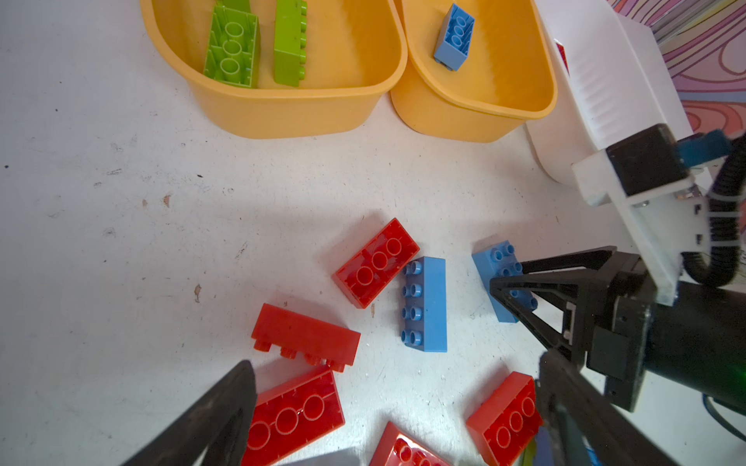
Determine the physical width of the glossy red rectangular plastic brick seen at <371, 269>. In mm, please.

31

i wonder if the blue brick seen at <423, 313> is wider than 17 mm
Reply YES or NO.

YES

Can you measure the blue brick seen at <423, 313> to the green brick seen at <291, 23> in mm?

232

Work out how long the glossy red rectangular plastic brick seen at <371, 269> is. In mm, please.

66

